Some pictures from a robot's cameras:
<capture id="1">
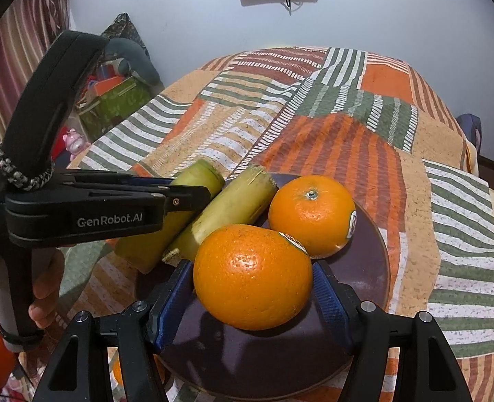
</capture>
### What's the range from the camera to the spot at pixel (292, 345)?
~10.7 centimetres.

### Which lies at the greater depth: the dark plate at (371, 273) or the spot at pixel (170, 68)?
The spot at pixel (170, 68).

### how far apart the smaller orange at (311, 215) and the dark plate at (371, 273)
~6.0 centimetres.

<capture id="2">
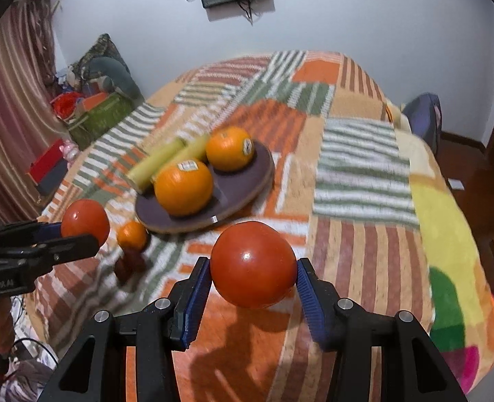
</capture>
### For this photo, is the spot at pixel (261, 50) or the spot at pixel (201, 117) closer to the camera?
The spot at pixel (201, 117).

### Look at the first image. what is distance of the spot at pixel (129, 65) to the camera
~108.7 centimetres.

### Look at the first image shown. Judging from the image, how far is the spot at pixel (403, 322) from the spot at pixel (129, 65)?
~168.6 centimetres.

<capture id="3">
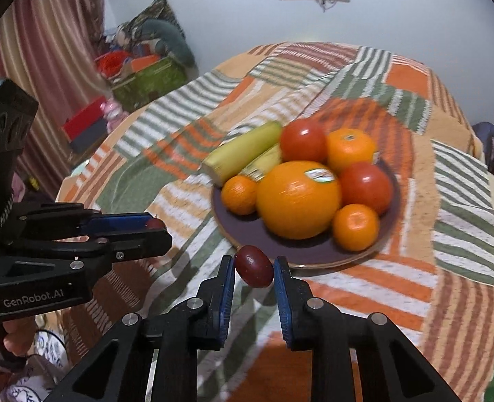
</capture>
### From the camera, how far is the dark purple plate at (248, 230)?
~18.4 centimetres.

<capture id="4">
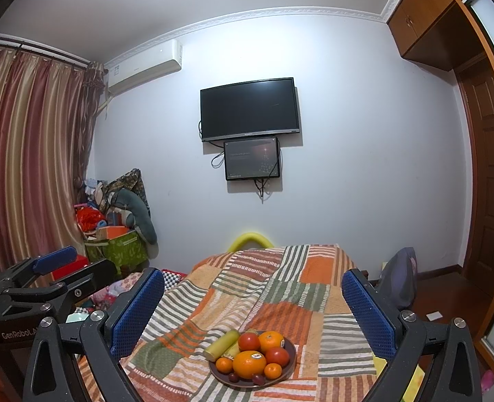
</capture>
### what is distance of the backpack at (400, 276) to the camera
~114.9 centimetres.

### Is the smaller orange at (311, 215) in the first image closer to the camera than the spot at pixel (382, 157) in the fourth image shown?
Yes.

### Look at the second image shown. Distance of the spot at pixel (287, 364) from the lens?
~11.5 centimetres.

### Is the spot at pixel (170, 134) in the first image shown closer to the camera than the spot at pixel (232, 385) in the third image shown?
No.

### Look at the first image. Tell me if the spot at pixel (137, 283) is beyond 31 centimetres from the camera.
No.

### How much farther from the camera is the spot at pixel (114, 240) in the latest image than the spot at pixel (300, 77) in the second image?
92.4 centimetres.

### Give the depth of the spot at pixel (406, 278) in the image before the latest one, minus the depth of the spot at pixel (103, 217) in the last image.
-141.7 centimetres.

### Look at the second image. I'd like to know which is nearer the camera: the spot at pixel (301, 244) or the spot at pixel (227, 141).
The spot at pixel (301, 244).

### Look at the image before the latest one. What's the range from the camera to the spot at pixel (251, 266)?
~11.2 centimetres.

